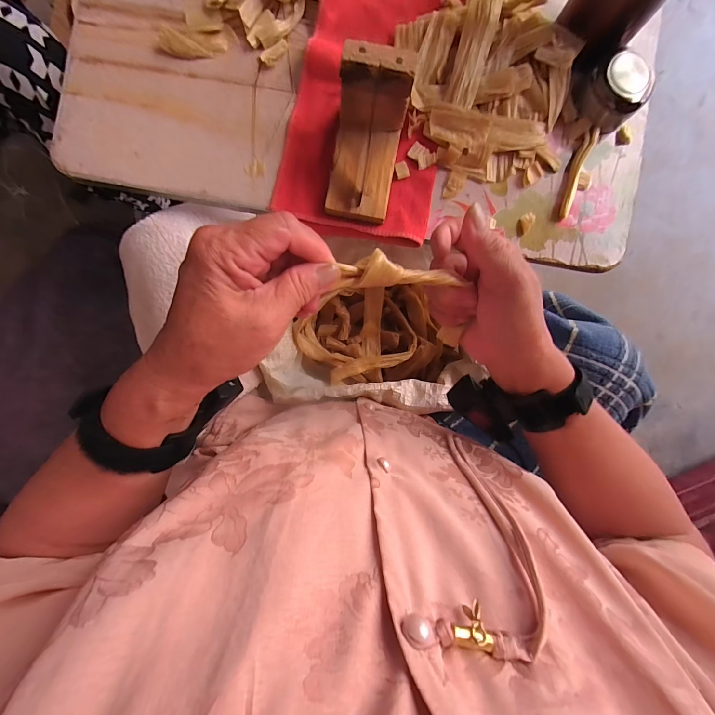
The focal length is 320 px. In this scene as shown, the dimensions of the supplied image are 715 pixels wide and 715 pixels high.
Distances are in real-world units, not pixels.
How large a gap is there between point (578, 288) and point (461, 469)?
74.1 cm

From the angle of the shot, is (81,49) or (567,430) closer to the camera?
(567,430)

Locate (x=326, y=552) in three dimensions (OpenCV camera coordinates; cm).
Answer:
(-1.5, 9.5, 15.4)

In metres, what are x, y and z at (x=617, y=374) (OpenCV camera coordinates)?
(0.279, 0.018, 0.341)

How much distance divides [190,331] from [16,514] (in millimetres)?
179

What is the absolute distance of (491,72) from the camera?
31.5cm

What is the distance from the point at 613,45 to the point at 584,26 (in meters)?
0.03

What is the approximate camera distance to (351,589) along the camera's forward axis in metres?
0.14

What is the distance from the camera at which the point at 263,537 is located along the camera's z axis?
154mm

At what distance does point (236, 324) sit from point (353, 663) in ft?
0.50

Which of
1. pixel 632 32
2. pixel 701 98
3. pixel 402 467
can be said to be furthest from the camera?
pixel 701 98

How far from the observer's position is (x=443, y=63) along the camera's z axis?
0.32 metres

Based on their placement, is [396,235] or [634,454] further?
[396,235]

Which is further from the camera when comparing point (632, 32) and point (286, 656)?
point (632, 32)

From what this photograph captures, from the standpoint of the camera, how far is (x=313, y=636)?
127 mm

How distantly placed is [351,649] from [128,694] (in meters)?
0.08

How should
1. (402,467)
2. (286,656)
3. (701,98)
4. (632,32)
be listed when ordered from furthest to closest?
1. (701,98)
2. (632,32)
3. (402,467)
4. (286,656)

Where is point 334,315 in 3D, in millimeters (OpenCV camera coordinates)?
(-34, -61, 467)

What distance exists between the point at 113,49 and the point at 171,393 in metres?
0.38

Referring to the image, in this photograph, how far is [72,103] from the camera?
31.7cm

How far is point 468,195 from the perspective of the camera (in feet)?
1.09

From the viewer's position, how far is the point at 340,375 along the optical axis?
1.396 feet

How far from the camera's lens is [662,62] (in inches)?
31.62
